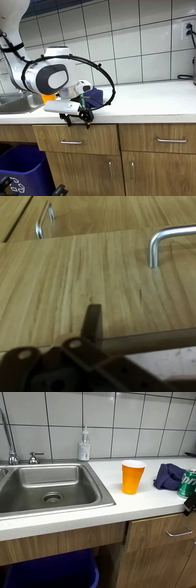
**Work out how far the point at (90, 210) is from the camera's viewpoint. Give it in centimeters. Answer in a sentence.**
The range from the camera to the point at (90, 210) is 48.9 cm.

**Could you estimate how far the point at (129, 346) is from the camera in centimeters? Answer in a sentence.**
Relative to the camera, the point at (129, 346) sits at a depth of 17.9 cm.

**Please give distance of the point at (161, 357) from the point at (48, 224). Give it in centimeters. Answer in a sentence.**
Between the point at (161, 357) and the point at (48, 224), the distance is 34.8 cm.

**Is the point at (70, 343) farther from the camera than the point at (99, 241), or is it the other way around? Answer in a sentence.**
Out of the point at (70, 343) and the point at (99, 241), the one further from the camera is the point at (99, 241).

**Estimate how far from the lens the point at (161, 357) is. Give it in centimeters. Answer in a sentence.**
The point at (161, 357) sits 15.8 cm from the camera.

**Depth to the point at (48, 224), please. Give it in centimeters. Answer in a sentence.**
The z-distance from the camera to the point at (48, 224) is 45.4 cm.

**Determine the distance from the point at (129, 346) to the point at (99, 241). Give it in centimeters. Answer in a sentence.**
The estimated distance from the point at (99, 241) to the point at (129, 346) is 14.0 cm.

